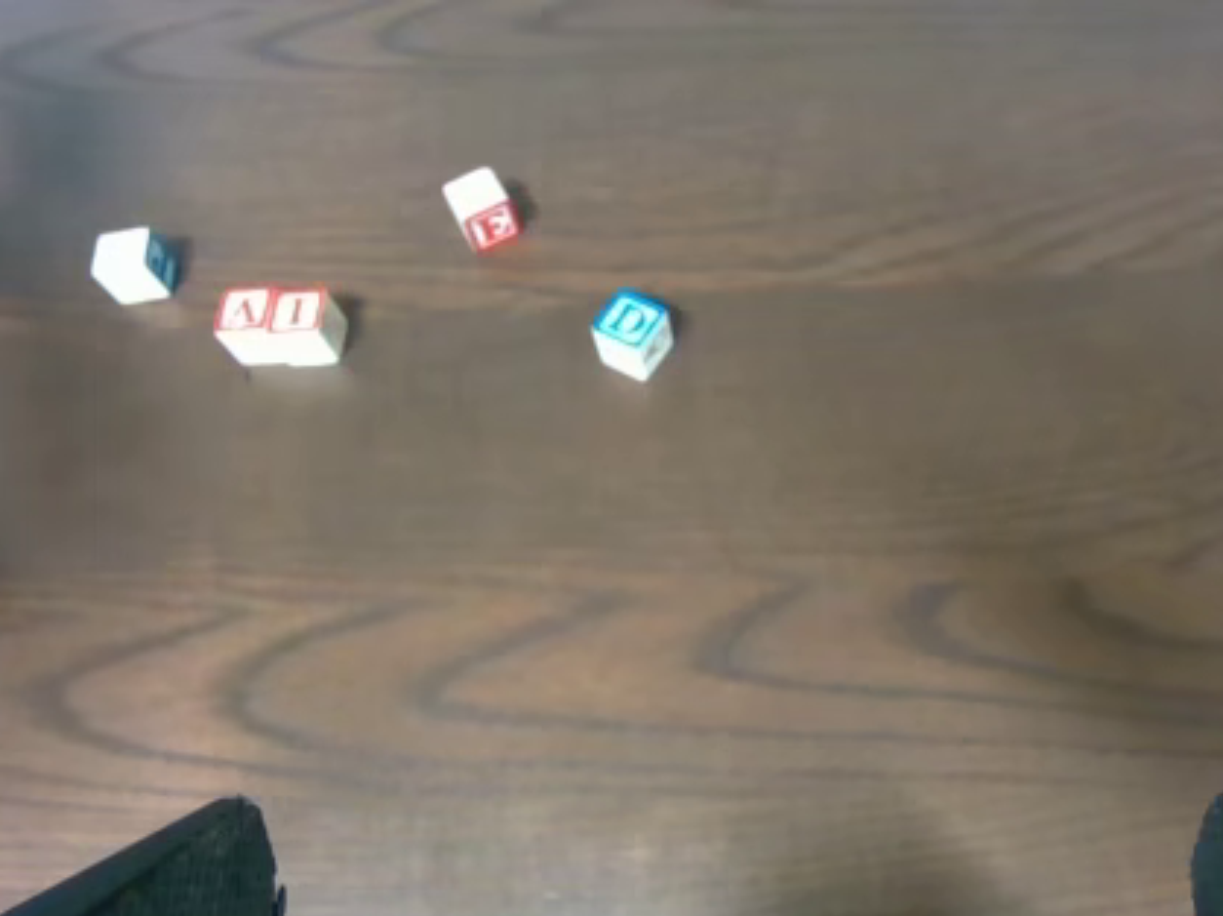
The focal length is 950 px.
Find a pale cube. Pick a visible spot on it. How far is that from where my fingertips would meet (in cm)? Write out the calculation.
Where the fingertips would meet: at (717, 871), depth ≈ 9.5 cm
Pale cube: at (133, 258), depth ≈ 54.2 cm
Forward = object depth − fingertip depth = 54.2 − 9.5 = 44.7 cm
Right of the fingertips ≈ -33.8 cm
Down from the fingertips ≈ -18.7 cm
Total distance = √(forward² + right² + down²) = √(44.7² + (-33.8)² + (-18.7)²) = 59.1 cm
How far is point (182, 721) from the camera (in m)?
0.454
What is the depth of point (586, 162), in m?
0.585
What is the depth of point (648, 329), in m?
0.489
